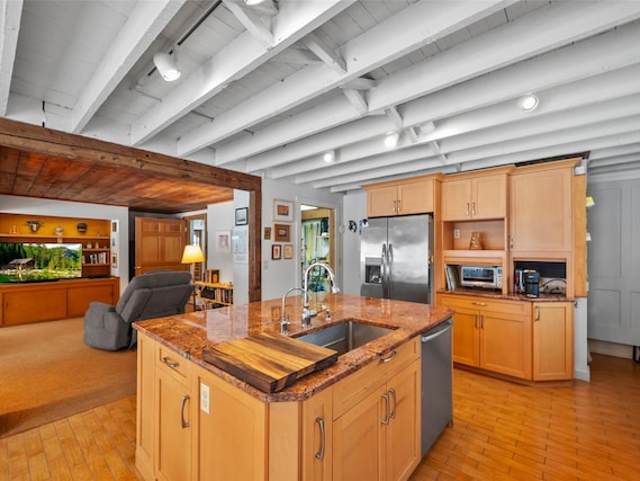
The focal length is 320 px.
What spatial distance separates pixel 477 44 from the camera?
166cm

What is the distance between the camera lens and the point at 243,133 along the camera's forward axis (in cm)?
321

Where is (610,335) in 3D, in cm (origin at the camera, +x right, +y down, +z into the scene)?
(371, 121, 401)

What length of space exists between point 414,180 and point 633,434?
9.70 feet

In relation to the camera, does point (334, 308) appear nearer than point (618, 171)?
Yes

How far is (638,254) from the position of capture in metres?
3.85

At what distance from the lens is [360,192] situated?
18.6 feet

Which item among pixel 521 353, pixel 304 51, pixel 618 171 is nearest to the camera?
pixel 304 51

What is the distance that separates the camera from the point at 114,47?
68.1 inches

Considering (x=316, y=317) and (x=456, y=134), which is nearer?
(x=316, y=317)

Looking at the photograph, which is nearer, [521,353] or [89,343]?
[521,353]

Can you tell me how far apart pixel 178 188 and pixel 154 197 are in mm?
1249

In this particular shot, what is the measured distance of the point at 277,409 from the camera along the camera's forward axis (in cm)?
112

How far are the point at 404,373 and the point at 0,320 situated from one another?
7.14 m

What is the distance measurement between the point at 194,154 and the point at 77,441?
107 inches

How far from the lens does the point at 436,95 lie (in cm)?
227

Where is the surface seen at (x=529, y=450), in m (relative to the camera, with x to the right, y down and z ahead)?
(1.44, 1.44, 2.17)

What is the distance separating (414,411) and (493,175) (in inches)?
110

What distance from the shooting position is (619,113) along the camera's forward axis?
223 centimetres

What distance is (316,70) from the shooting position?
75.6 inches

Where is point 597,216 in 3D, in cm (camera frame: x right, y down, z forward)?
(362, -31, 409)

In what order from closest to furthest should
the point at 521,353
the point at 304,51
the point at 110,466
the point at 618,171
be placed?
the point at 304,51, the point at 110,466, the point at 521,353, the point at 618,171

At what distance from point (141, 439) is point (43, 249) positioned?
20.3ft
